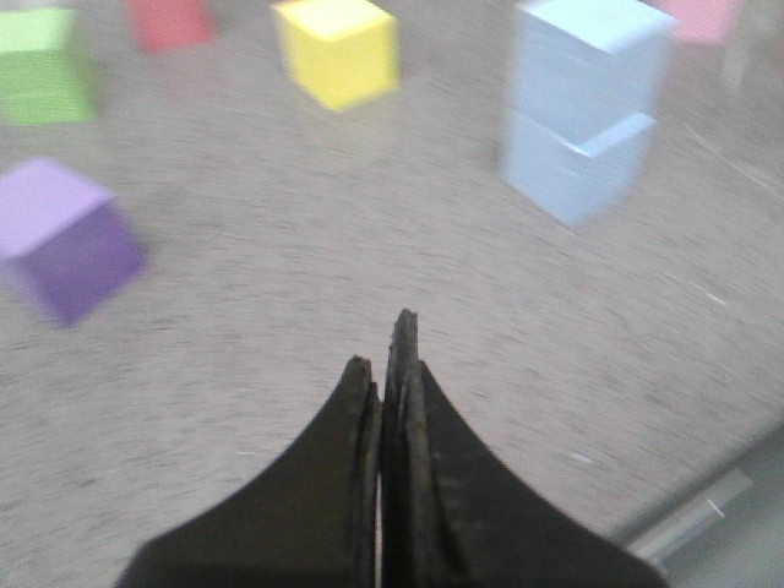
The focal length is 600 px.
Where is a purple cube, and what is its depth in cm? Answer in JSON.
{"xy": [69, 250], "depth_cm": 31.9}
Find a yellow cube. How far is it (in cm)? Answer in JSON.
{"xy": [338, 43], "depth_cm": 44.0}
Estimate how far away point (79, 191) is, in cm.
32.6
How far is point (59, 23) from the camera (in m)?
0.45
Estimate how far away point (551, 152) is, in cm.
36.8
